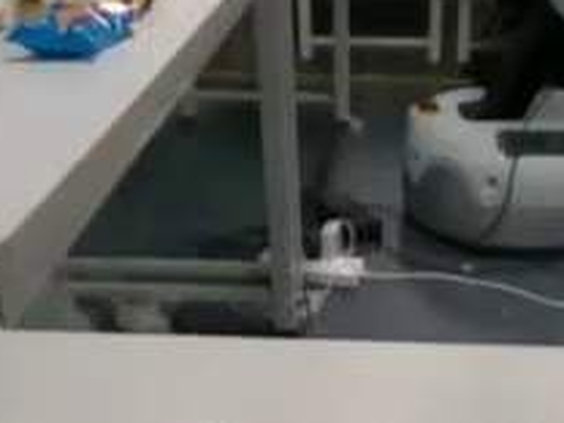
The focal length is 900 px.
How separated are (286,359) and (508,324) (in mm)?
1586

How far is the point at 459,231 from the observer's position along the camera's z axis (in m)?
2.039

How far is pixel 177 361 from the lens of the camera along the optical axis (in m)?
0.340

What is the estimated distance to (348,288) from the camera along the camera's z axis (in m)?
1.998

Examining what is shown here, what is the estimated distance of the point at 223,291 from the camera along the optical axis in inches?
74.29

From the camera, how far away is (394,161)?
2669mm

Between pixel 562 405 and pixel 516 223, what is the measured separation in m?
1.722

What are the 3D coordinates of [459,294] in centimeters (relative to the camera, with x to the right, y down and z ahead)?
(39.7, 18.3, 196.2)

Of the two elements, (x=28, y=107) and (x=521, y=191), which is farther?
(x=521, y=191)

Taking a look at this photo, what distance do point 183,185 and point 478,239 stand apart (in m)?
0.913

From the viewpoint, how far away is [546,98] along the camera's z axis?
2.176 m

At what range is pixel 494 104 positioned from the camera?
212.9 cm

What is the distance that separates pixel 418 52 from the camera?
3.667m

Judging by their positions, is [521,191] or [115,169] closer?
[115,169]

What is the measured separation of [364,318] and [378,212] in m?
0.505

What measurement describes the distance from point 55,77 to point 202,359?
0.391 metres

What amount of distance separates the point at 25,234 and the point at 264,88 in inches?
44.48

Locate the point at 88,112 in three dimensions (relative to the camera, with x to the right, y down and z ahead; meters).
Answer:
(-0.119, -0.061, 0.608)

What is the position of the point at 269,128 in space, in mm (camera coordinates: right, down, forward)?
(-14, -140, 1620)

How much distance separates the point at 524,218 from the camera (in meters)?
1.958
